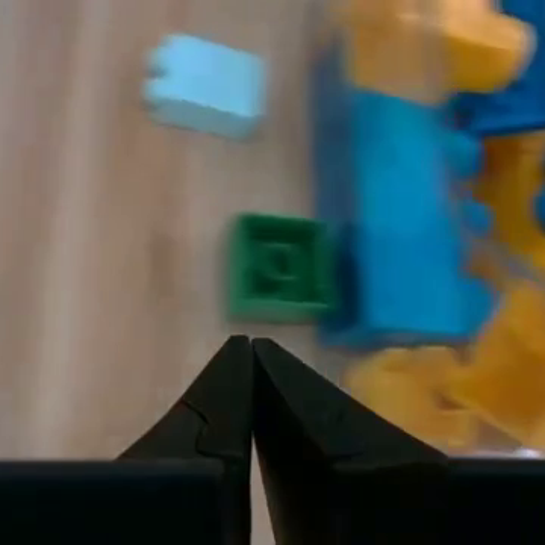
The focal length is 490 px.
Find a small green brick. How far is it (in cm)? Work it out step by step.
Location: (282, 264)
Opposite edges: (227, 267), (332, 267)
Size in pixels = 332 − 227 = 105 px
True size ≈ 3.6 cm
Depth = focal length × true size ÷ size in pixels = 490 × 3.6 ÷ 105 = 16.8 cm
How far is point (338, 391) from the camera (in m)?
0.076
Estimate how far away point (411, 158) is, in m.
0.168
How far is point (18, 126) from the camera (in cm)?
17.5
